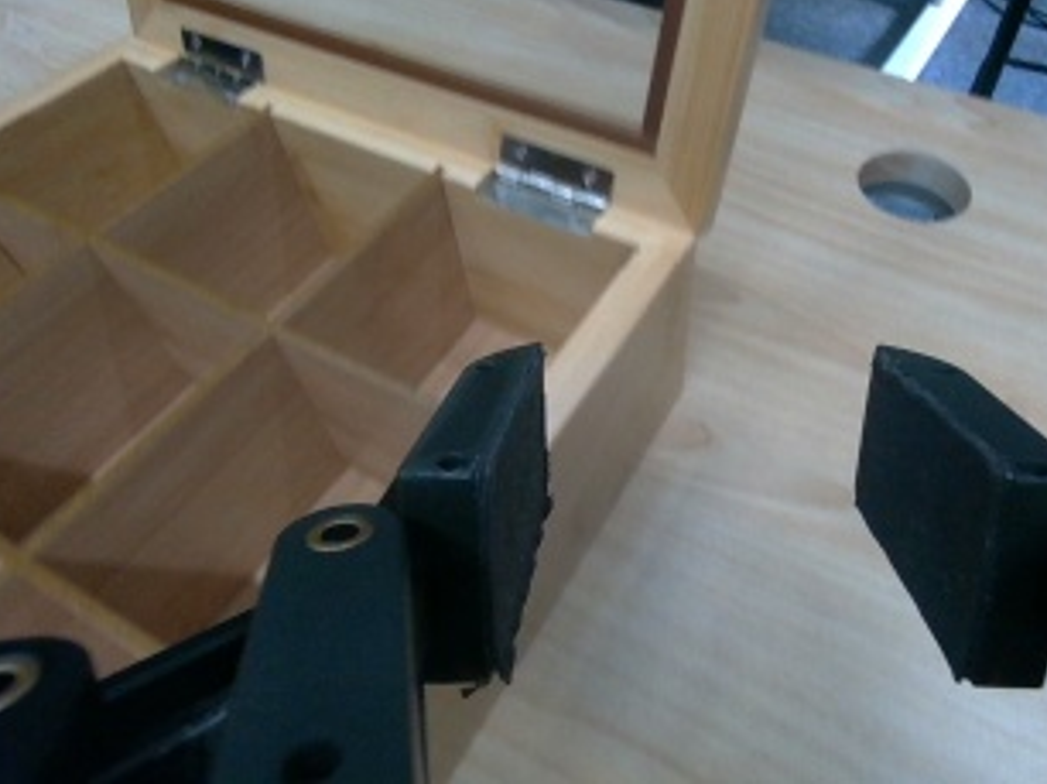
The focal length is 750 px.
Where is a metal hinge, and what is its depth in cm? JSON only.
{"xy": [549, 186], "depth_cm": 21.6}
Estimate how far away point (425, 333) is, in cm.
24.3
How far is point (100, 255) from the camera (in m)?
0.203
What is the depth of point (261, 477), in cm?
20.0
